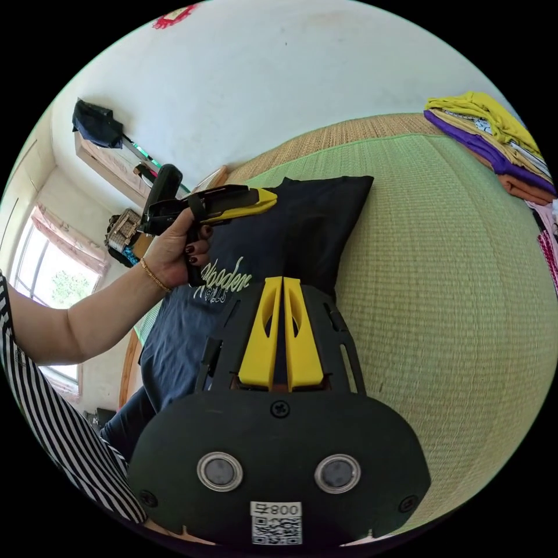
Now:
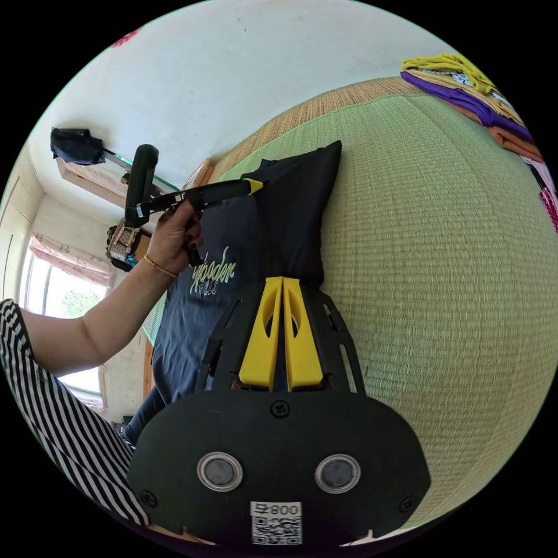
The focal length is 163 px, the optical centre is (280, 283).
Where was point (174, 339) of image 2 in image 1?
[170, 342]
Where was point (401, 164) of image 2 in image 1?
[419, 204]
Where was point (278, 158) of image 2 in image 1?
[300, 178]
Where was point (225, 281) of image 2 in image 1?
[237, 290]
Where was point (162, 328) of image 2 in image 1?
[156, 328]
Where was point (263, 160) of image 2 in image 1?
[285, 178]
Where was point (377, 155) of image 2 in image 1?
[398, 193]
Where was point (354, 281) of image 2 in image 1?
[374, 306]
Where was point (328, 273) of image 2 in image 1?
[349, 297]
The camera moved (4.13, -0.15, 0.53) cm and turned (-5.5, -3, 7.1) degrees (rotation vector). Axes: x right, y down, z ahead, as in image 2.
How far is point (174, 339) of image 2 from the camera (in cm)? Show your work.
Same point in image 1: (170, 342)
Lens distortion: too large to triangulate
Depth ~ 38.7 cm
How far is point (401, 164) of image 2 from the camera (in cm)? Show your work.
Same point in image 1: (419, 204)
Lens distortion: too large to triangulate
Depth ~ 15.4 cm
